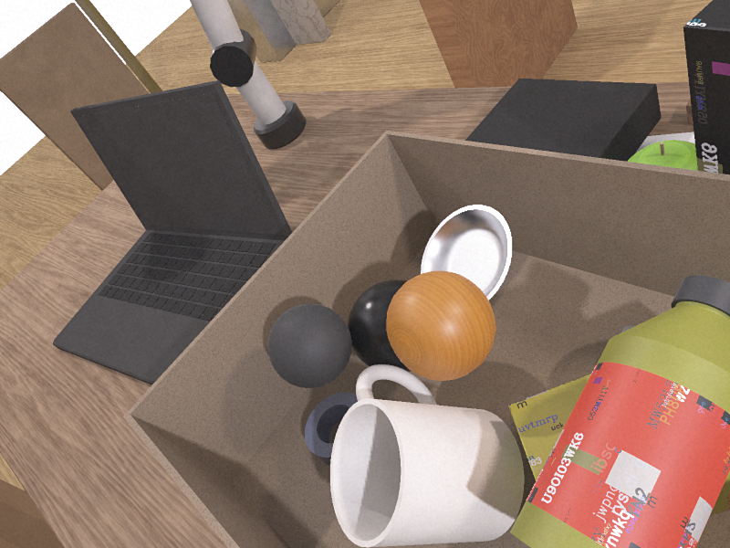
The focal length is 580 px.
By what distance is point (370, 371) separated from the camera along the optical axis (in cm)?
36.8

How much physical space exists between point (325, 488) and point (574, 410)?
0.757ft

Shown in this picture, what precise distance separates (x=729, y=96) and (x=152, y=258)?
0.67 m

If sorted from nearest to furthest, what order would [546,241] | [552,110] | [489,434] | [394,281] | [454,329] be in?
[454,329] → [489,434] → [394,281] → [546,241] → [552,110]

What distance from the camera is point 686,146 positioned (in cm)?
40.4

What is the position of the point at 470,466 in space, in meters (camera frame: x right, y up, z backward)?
(0.056, -0.103, -0.309)

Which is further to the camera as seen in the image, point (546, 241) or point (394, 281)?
point (546, 241)

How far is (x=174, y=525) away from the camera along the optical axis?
0.47m

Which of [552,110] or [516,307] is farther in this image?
[552,110]

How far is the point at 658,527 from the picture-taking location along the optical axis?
0.21m

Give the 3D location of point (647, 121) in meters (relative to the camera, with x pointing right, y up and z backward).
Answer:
(0.246, 0.133, -0.504)

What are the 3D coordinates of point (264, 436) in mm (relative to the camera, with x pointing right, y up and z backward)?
(-84, -135, -482)

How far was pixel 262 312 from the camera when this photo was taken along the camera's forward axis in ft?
1.47

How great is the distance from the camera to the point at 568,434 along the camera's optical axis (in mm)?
250

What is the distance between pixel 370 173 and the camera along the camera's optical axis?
48.2cm

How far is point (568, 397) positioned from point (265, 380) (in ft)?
0.81

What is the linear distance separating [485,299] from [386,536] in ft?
0.44

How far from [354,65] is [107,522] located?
2.33 metres

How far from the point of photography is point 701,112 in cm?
30.4

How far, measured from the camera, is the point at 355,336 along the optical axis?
39.2 centimetres

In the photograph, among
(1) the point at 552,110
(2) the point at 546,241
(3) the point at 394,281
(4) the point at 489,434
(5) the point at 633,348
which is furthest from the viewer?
(1) the point at 552,110

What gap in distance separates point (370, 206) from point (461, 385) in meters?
0.17

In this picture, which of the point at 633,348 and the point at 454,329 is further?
the point at 454,329
